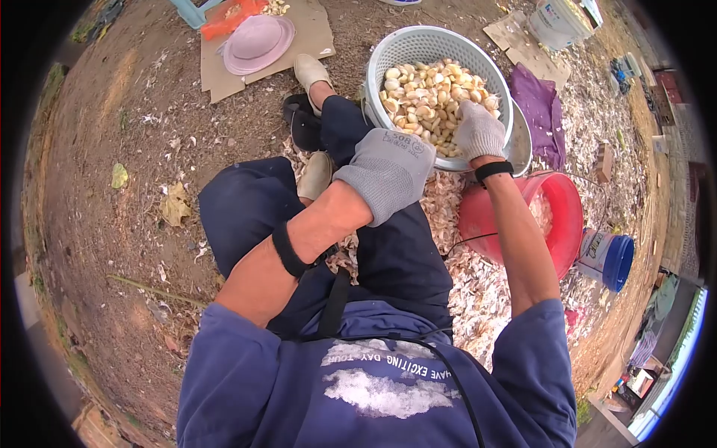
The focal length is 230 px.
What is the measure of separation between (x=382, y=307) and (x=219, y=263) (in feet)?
0.918

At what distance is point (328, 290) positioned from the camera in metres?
0.400

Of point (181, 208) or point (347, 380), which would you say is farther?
point (181, 208)

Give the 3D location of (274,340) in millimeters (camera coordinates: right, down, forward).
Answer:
(-112, 142, 252)

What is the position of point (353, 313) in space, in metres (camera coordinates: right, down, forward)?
(-0.016, 0.144, 0.373)

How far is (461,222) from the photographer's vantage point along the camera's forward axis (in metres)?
0.752

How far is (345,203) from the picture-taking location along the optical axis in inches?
9.16

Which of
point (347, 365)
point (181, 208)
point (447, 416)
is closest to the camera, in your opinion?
point (447, 416)

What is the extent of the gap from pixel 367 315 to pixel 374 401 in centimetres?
18.5

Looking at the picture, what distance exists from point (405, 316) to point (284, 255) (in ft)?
0.823

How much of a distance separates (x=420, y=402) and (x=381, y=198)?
0.739 feet

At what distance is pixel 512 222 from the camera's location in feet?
0.975

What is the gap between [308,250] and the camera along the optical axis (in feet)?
0.795

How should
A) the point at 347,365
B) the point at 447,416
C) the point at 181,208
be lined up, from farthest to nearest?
the point at 181,208, the point at 347,365, the point at 447,416

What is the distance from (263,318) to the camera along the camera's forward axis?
25.0cm

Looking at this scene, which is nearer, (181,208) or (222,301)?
(222,301)

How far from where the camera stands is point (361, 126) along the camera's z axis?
0.466 metres

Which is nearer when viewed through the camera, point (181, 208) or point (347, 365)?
point (347, 365)

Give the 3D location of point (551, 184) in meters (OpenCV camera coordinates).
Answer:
(0.588, -0.138, 0.531)

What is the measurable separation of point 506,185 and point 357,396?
1.165ft

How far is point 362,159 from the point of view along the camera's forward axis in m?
0.247

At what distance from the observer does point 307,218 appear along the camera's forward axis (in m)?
0.246

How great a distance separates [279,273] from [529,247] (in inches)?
13.02
